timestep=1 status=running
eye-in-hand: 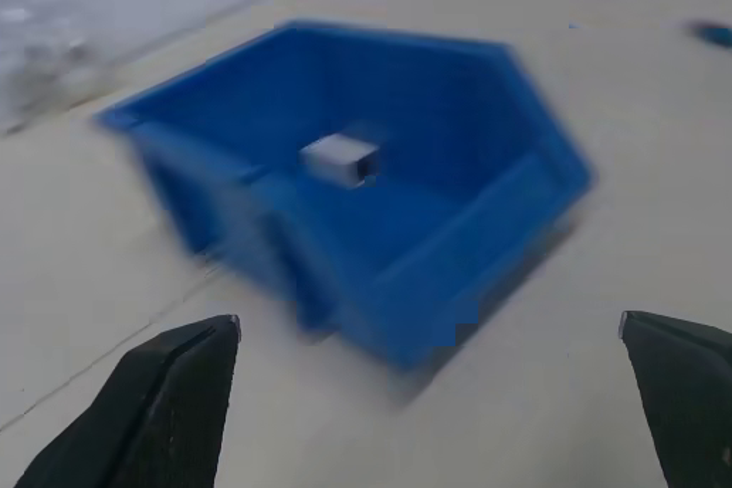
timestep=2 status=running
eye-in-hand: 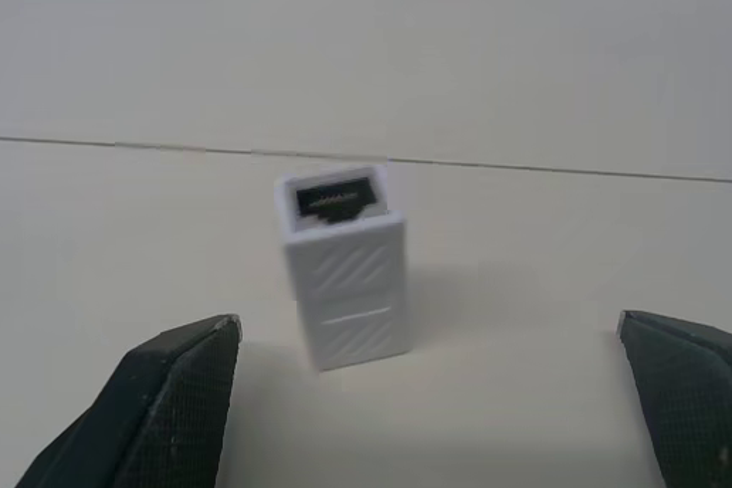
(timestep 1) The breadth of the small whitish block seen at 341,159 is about 2.8 centimetres.
